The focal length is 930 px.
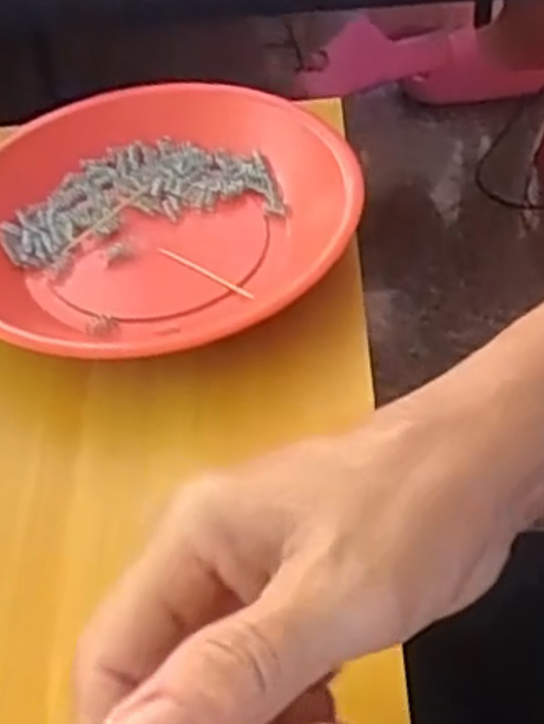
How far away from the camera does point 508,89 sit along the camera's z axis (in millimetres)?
1423

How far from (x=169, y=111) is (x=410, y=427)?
32.1cm

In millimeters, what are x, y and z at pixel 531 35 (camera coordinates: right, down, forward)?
(367, -459, 1345)

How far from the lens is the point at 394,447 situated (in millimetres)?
223

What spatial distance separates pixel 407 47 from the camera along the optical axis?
1.28 m

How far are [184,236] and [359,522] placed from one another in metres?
0.27

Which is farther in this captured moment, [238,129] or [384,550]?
[238,129]

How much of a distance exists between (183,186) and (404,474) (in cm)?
29.4

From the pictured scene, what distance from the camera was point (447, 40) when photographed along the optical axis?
4.303 ft

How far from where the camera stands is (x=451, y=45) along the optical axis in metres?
1.32

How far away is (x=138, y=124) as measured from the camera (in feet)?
1.64

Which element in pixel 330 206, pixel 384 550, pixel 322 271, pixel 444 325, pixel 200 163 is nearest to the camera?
pixel 384 550

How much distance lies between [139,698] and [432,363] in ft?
3.16

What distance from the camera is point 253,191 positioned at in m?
0.47

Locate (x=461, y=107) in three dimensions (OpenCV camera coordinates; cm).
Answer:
(28.6, -38.3, 143.4)

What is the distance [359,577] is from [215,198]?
302 mm

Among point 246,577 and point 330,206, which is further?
point 330,206

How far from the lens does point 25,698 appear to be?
11.98 inches

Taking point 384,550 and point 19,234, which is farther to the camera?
point 19,234

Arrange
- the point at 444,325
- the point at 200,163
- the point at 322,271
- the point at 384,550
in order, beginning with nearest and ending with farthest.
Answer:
1. the point at 384,550
2. the point at 322,271
3. the point at 200,163
4. the point at 444,325

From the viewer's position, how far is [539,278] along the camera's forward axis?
120.8 cm

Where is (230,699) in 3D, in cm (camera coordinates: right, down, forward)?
(-0.9, 7.0, 18.8)

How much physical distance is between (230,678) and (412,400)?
89 millimetres
